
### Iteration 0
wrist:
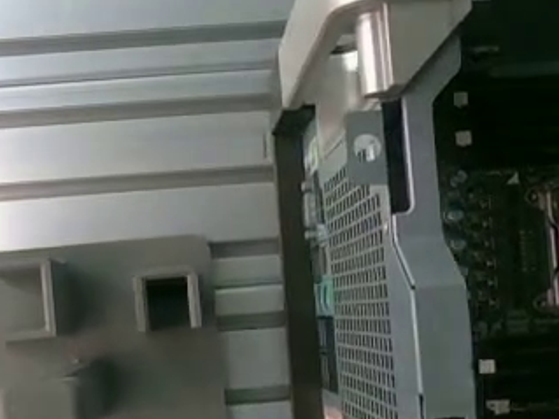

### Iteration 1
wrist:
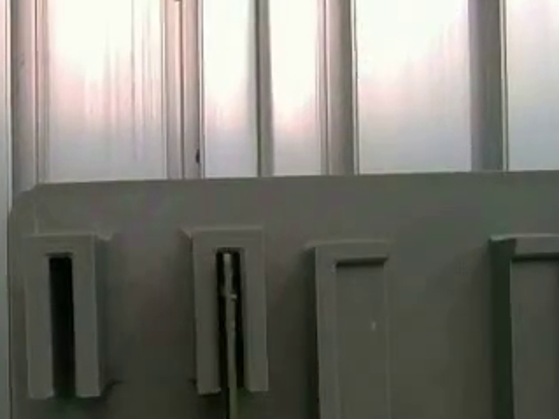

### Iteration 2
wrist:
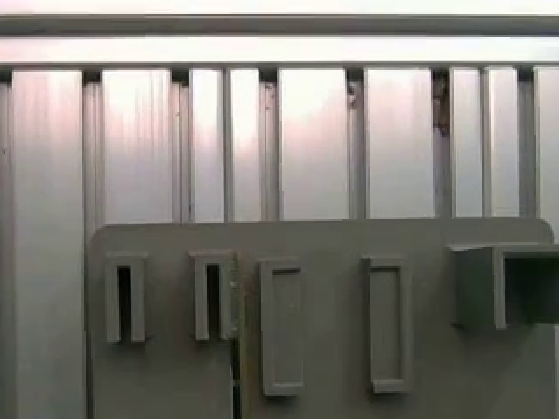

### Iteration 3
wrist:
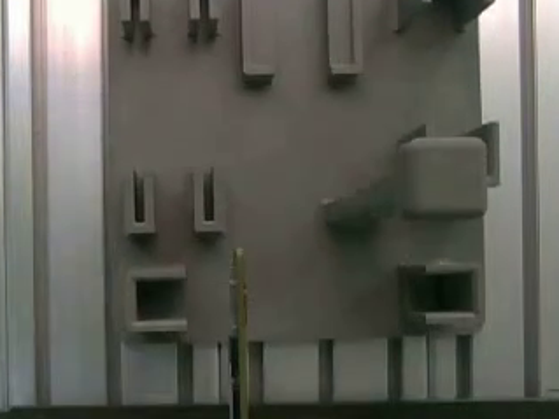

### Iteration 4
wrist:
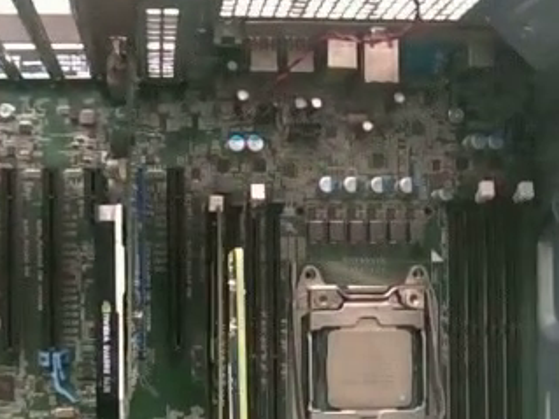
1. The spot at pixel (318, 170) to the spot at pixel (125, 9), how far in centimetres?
14.0 cm
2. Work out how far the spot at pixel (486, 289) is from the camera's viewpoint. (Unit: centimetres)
37.0 cm
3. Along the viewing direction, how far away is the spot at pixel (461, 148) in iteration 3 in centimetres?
26.1 cm
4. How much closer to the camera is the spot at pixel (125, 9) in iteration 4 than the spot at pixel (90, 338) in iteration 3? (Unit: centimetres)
11.5 cm
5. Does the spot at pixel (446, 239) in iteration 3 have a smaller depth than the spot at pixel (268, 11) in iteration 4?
no
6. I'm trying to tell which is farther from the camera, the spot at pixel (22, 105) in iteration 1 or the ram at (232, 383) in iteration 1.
the spot at pixel (22, 105) in iteration 1
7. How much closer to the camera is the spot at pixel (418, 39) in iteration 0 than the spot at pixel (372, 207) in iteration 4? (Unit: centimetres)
13.8 cm
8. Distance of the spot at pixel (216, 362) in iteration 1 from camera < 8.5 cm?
no
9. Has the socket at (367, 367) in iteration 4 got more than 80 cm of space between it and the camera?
no
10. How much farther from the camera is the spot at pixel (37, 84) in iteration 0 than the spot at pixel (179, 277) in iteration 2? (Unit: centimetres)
7.7 cm
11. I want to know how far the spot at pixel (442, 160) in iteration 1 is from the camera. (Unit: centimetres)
18.9 cm
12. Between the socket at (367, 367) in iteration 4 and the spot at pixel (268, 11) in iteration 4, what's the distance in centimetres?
17.6 cm
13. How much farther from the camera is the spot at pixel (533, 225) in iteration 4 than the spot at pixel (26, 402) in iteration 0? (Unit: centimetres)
16.6 cm
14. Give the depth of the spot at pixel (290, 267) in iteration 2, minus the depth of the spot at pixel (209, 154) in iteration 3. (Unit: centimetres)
-9.1 cm
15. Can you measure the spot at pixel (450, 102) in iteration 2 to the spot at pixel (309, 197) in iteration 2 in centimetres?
7.9 cm
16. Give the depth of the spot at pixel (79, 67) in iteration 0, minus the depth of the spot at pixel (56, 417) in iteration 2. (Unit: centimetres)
8.8 cm
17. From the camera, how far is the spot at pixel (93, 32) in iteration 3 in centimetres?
39.1 cm
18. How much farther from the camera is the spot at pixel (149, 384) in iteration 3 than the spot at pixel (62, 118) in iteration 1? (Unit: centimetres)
19.9 cm
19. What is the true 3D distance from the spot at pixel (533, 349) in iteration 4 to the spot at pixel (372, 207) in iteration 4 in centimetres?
11.3 cm
